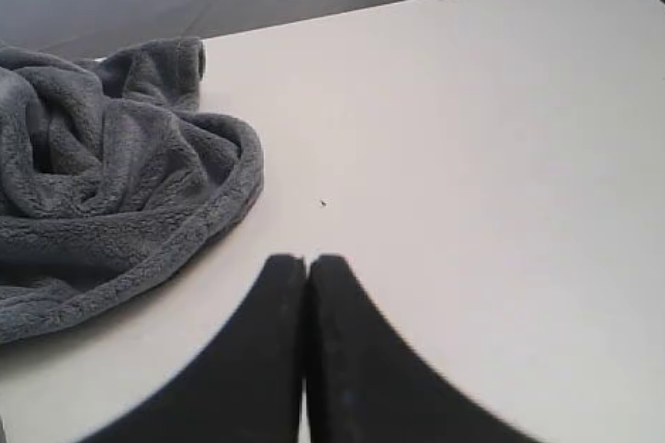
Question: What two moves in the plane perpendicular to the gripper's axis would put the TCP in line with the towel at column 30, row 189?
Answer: left by 137 mm, then down by 74 mm

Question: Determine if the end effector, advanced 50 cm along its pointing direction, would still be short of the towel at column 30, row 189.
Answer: no

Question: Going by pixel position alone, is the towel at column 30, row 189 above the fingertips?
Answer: yes

